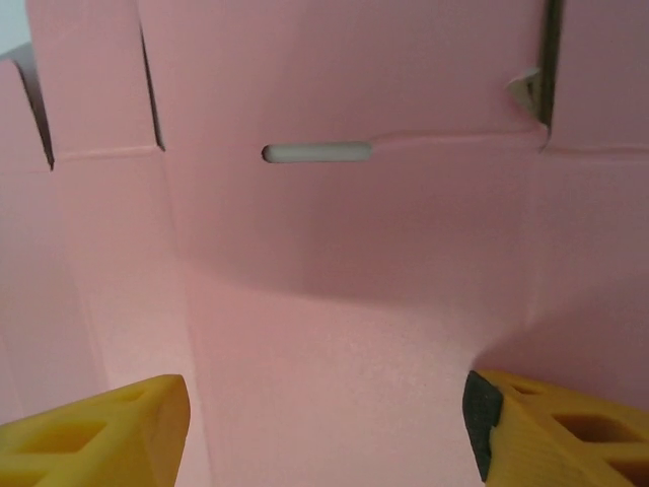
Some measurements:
Query: Give the depth of the spot at (184, 387) relative to the camera. Use m. Use a full sentence.
Result: The depth of the spot at (184, 387) is 0.092 m.
Query: Which has more distance from the camera: the spot at (353, 182) or the spot at (327, 437)? Use a full sentence.
Result: Checking the spot at (327, 437) against the spot at (353, 182), the farther from the camera turns out to be the spot at (327, 437).
Query: depth of the spot at (166, 78)
Use m. Use a full sentence.
Result: From the lens, the spot at (166, 78) is about 0.103 m away.
